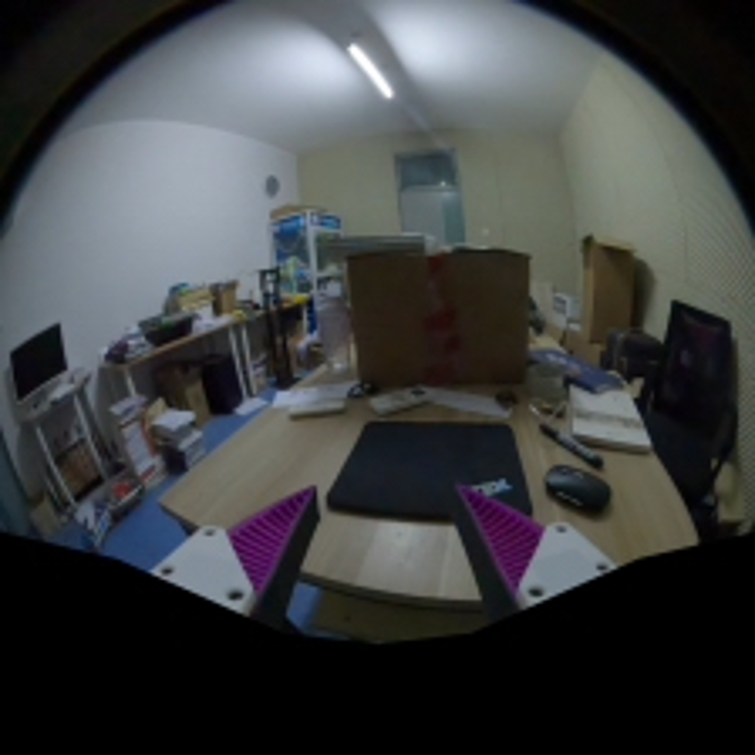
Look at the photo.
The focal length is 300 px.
[request] Is the brown cardboard box at (x=608, y=264) closer to the left or right edge of the photo?
a) left
b) right
[reply] b) right
[request] Which way should a virtual pan shift the view, left or right, so that the mouse drifts toward the centre?
a) right
b) left
[reply] a) right
